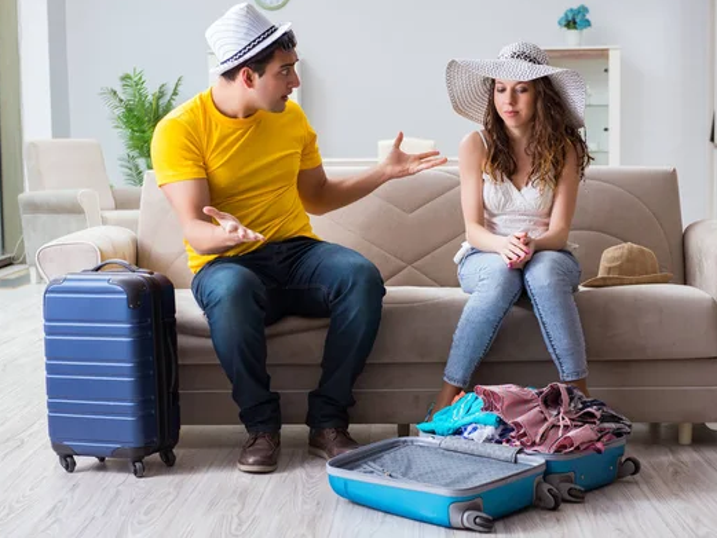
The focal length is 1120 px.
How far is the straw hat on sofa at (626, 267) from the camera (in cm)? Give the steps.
Edges: (581, 283), (672, 278)
Physical size ≈ 25.5 cm
Size in pixels = √((672 - 581)² + (283 - 278)²) = 91 px
Depth = focal length × physical size / size in pixels = 1120 × 25.5 / 91 = 313.8 cm
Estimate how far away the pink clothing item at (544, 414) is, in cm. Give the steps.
Edges: (475, 387), (631, 430)
Physical size ≈ 37.3 cm
Size in pixels = √((631 - 475)² + (430 - 387)²) = 162 px
Depth = focal length × physical size / size in pixels = 1120 × 37.3 / 162 = 257.9 cm
